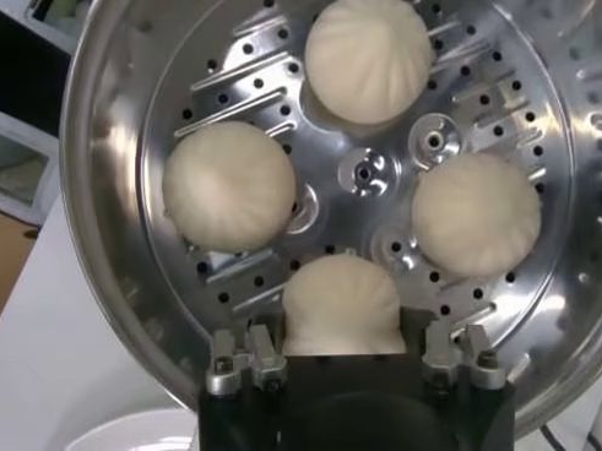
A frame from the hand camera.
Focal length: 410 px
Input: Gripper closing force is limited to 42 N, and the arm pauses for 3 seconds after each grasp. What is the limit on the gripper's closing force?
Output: The gripper's closing force is limited to 42 N.
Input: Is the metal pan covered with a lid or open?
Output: The metal pan is open, with no lid on it.
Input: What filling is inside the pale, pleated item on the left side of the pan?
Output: I can't tell what filling it has, if any, because the photo only shows the outside.
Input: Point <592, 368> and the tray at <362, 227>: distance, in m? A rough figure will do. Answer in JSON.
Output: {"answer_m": 0.14}
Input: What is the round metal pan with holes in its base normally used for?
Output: Steaming food
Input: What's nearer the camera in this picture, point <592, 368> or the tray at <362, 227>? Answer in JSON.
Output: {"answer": "point <592, 368>"}
